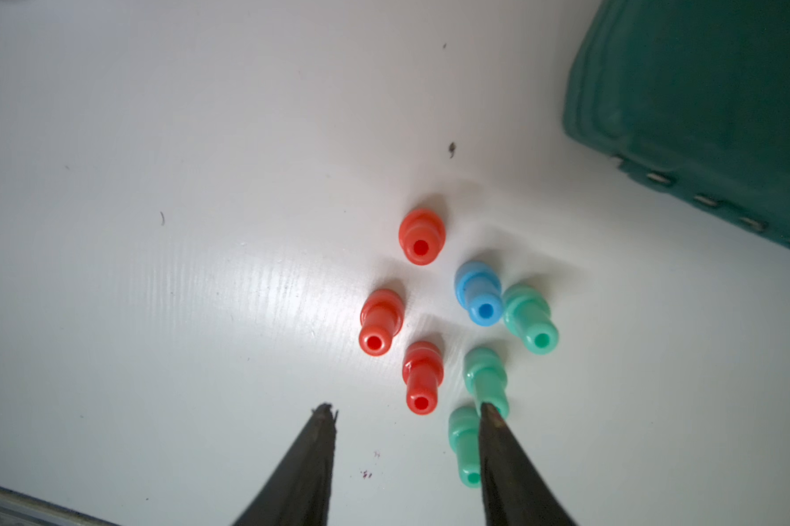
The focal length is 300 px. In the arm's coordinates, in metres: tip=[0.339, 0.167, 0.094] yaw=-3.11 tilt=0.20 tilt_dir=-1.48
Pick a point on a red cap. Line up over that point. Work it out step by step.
Red cap: pixel (421, 228)
Spot straight below the gripper: (409, 304)
Error right in the picture ≈ 0.006 m
Error up in the picture ≈ 0.048 m
Picture right, in the arm's axes = (cos(yaw), sin(yaw)) = (cos(-3.11), sin(-3.11)) = (-1.000, -0.032)
Picture up, in the arm's axes = (-sin(yaw), cos(yaw)) = (0.032, -1.000)
Move = error right × picture right + error up × picture up = 0.006 × (-1.000, -0.032) + 0.048 × (0.032, -1.000) = (-0.004, -0.048) m
Goal = tip + move = (0.339, 0.167) + (-0.004, -0.048) = (0.335, 0.119) m
Distance to move = √((-0.004)² + (-0.048)²) = 0.048 m
Lined up already (within 0.02 m)? 0.048 ≥ 0.02, so no
